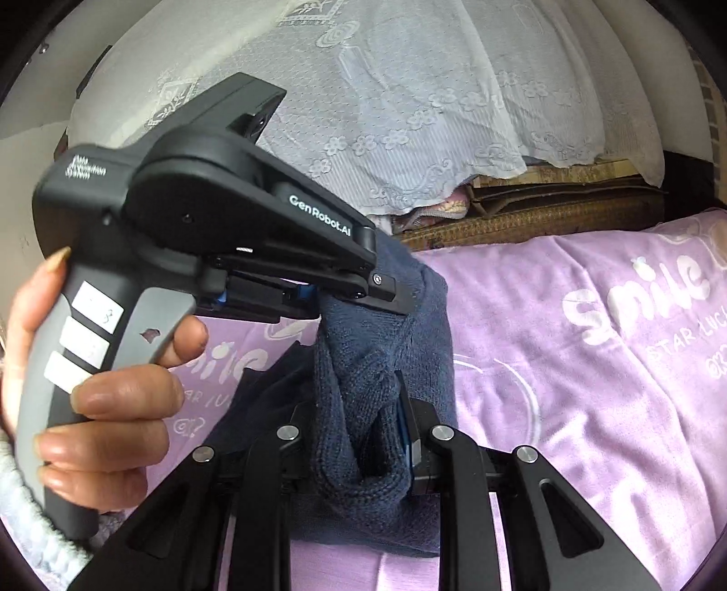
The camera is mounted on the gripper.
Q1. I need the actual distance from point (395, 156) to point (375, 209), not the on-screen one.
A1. 4.7 inches

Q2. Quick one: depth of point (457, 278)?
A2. 13.0 inches

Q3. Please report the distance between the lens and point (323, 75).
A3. 16.5 inches

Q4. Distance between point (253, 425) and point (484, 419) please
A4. 8.0 inches

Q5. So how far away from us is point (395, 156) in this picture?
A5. 18.5 inches

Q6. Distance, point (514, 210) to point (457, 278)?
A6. 11.0 inches

